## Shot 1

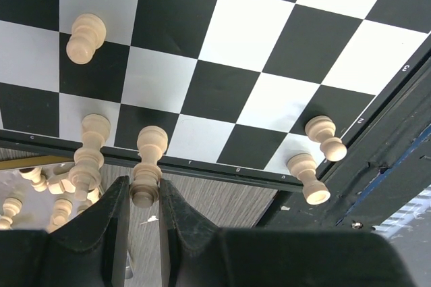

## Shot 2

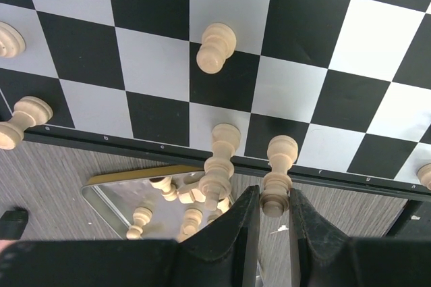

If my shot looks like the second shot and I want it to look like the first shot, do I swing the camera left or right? right
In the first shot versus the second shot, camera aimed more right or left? right
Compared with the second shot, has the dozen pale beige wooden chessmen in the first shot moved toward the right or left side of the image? left
